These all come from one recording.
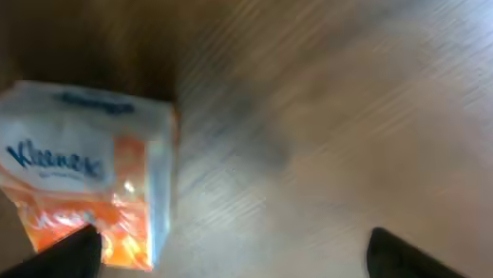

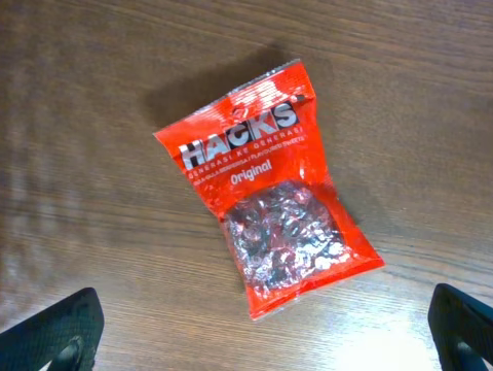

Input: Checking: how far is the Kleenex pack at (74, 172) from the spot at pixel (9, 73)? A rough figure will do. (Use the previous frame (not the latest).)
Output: I'd say 5 centimeters.
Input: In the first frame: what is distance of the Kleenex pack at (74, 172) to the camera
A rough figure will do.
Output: Maybe 9 centimeters.
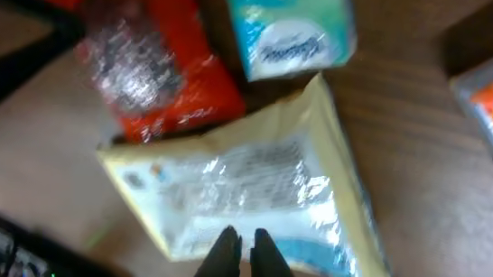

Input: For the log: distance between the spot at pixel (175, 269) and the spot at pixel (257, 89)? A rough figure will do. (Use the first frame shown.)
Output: They're about 13 centimeters apart.
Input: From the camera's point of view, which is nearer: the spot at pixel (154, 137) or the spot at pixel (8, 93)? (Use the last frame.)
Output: That would be the spot at pixel (8, 93).
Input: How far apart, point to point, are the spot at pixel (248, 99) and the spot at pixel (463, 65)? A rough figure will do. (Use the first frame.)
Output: ~7 centimeters
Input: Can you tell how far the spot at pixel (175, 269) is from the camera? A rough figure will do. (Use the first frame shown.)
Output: 19 centimeters or so.
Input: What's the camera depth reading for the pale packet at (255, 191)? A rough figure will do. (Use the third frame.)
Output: Somewhere near 17 centimeters.
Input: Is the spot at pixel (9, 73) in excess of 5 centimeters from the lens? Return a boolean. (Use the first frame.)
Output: true
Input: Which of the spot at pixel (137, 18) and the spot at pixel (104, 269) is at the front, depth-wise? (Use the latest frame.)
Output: I'd say the spot at pixel (137, 18).
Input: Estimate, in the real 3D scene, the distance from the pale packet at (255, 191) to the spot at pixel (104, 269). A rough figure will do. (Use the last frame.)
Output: It comes to 36 centimeters.
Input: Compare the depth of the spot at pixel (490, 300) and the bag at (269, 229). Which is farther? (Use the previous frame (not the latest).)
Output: The spot at pixel (490, 300) lies farther out.
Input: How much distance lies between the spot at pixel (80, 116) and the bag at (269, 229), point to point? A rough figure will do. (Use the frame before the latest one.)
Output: Close to 17 centimeters.
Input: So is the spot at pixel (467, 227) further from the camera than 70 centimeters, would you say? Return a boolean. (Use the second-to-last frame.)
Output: false
